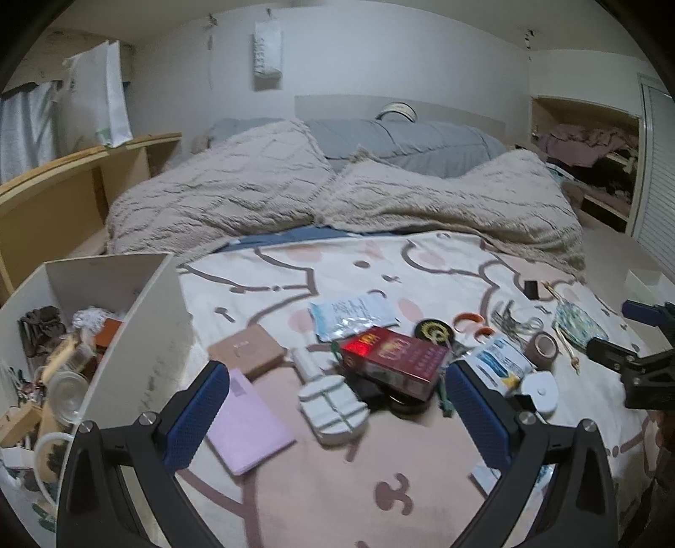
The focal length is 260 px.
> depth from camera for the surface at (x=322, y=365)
roughly 10.4 inches
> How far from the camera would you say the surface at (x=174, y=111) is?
roughly 33.1 inches
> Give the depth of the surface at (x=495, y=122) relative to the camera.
roughly 40.1 inches
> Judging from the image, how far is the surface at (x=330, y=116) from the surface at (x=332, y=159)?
roughly 16.3 inches
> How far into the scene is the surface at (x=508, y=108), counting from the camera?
roughly 37.8 inches
